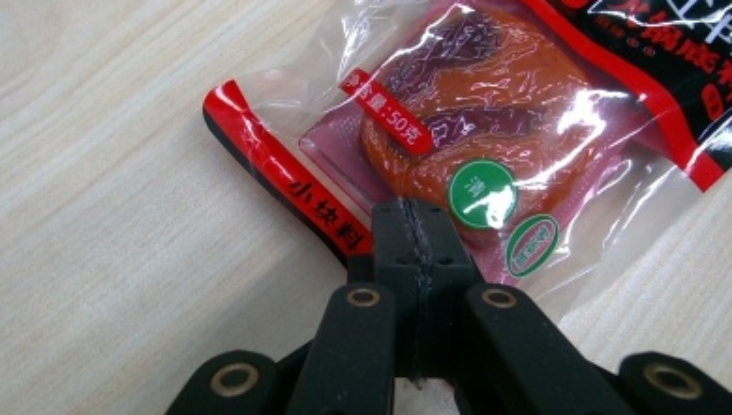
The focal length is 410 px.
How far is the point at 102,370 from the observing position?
106mm

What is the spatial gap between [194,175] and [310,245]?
0.132 ft

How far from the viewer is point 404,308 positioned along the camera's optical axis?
0.08m

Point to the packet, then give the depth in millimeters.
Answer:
(479,139), 108 millimeters

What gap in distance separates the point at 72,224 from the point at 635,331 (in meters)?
0.17

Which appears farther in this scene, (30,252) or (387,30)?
(387,30)

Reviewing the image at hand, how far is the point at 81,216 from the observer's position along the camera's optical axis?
0.12m

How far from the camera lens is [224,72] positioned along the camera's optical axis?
12.9cm

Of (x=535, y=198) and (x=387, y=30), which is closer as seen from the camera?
(x=535, y=198)

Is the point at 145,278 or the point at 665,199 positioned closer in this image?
the point at 145,278

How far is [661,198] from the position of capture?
0.13 meters

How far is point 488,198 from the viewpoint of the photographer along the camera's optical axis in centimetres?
9.5

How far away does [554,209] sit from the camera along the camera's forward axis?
0.11 meters

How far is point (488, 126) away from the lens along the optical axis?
0.11 meters

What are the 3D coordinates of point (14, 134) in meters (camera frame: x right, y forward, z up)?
(-0.102, 0.118, 0.021)

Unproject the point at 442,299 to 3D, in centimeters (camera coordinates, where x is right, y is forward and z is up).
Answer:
(1.4, 7.6, -1.7)

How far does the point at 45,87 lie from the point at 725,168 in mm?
200

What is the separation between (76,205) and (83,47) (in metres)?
0.05
